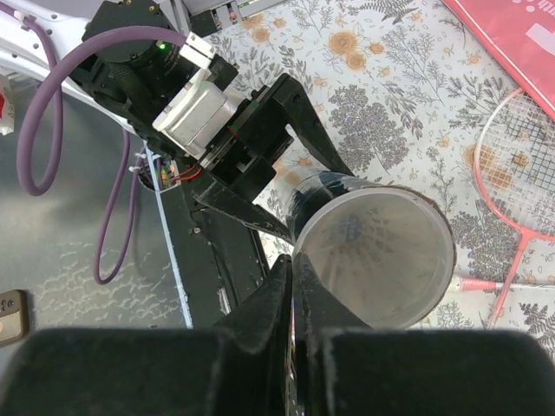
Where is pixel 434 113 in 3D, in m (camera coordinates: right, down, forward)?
(0.233, -0.140, 0.547)

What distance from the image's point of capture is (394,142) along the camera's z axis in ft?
1.804

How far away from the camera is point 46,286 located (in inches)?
24.27

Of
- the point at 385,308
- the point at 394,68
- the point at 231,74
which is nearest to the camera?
the point at 385,308

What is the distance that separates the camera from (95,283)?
59.8 centimetres

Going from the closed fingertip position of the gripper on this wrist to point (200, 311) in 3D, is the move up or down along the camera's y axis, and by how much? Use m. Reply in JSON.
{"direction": "down", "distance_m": 0.131}

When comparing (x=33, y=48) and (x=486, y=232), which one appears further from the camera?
(x=486, y=232)

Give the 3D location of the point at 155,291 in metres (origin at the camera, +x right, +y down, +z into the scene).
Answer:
(-0.183, 0.126, 0.572)

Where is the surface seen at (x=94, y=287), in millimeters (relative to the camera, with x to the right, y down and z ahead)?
(-285, 124, 597)

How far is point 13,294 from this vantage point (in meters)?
0.608

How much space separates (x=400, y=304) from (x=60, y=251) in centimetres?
61.7

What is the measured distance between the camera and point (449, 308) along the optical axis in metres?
0.481

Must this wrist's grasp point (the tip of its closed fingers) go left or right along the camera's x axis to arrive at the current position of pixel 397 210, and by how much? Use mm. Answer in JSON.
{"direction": "right", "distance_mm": 47}

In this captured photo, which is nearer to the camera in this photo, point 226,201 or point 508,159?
point 226,201

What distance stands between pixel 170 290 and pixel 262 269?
143 millimetres

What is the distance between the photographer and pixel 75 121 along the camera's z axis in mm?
687

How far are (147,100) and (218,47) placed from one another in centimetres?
38.1

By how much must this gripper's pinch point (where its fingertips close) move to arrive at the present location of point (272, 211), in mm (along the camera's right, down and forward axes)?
(-13, -15, 416)

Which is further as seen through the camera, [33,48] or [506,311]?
[506,311]

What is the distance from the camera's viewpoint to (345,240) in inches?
7.17

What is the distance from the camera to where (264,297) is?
9.6 cm

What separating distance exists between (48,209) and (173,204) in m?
0.233

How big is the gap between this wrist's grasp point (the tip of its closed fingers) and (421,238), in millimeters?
61

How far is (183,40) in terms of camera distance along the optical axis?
0.748ft

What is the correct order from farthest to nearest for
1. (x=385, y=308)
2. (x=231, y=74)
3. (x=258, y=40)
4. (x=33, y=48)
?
(x=258, y=40), (x=33, y=48), (x=231, y=74), (x=385, y=308)

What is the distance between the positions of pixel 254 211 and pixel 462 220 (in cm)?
33.3

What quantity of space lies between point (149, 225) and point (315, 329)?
569 millimetres
